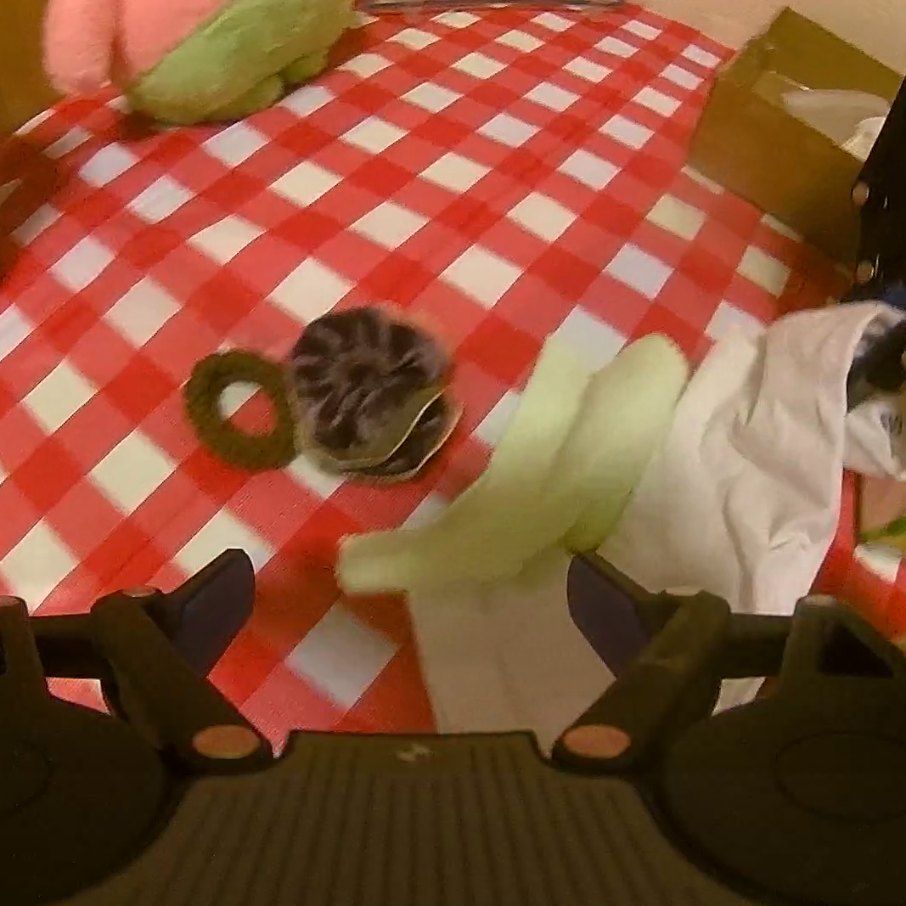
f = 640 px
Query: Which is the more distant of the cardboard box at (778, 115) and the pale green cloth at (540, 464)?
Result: the cardboard box
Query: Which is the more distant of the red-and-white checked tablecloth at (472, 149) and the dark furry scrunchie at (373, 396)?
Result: the red-and-white checked tablecloth
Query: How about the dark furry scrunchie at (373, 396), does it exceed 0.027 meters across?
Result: yes
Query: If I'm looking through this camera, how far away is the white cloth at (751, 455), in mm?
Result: 184 millimeters
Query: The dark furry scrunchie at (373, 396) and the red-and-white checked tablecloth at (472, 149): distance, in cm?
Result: 18.1 centimeters
